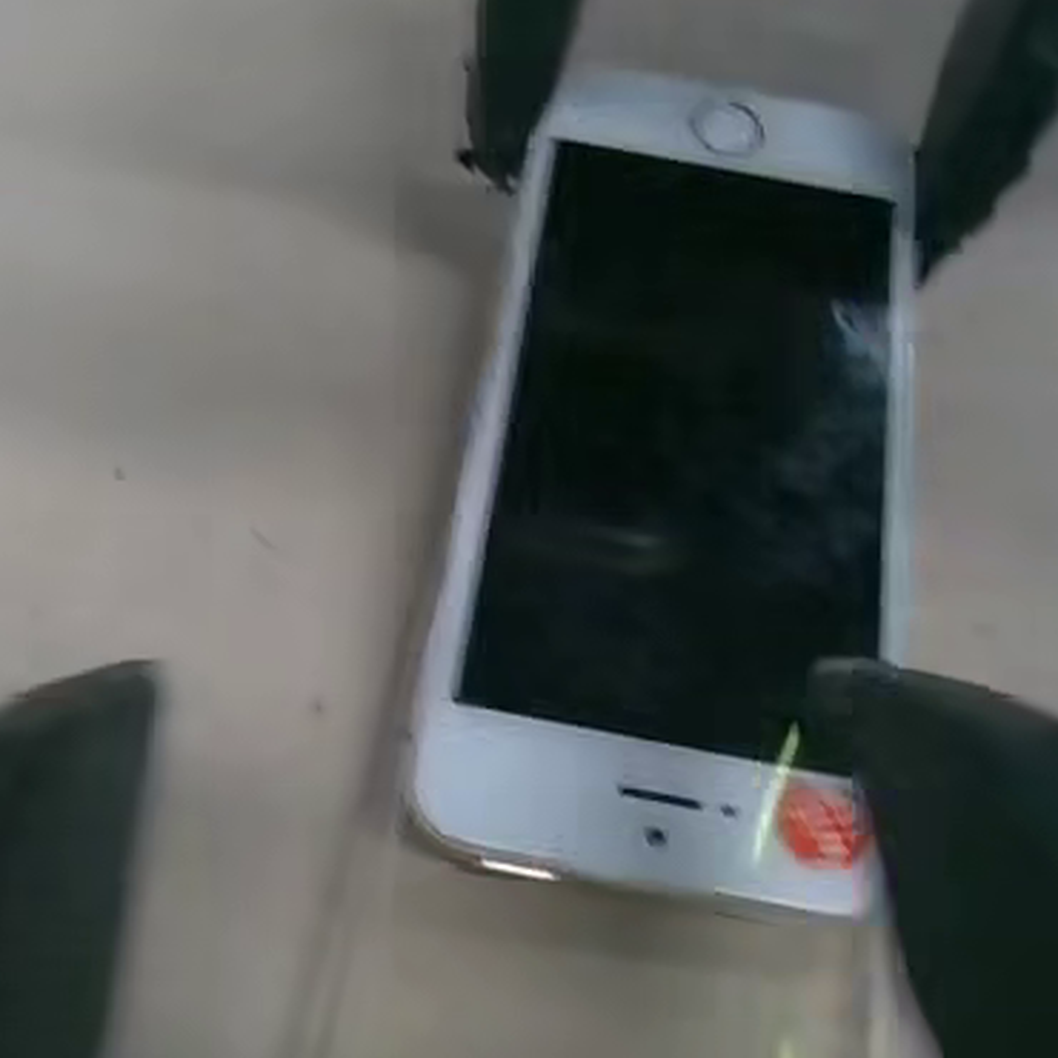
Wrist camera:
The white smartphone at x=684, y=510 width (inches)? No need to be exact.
My estimate is 2 in.
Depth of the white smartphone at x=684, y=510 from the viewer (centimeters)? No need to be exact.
The depth is 14 cm.
